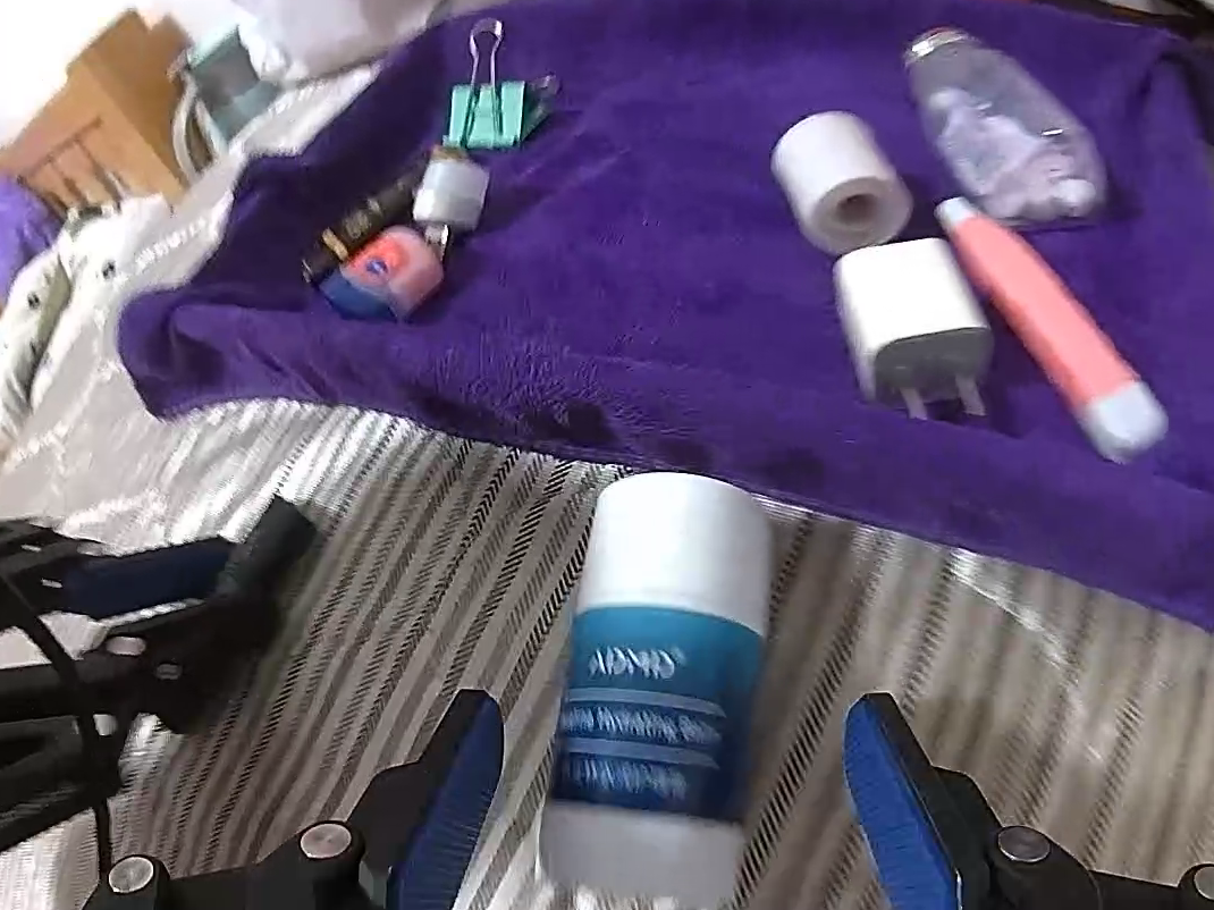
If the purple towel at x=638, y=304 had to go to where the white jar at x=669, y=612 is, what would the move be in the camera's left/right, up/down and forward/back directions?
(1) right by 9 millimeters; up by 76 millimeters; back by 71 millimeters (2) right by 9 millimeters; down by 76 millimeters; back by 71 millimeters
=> (2)
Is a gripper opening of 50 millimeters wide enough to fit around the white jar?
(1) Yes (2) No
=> (1)
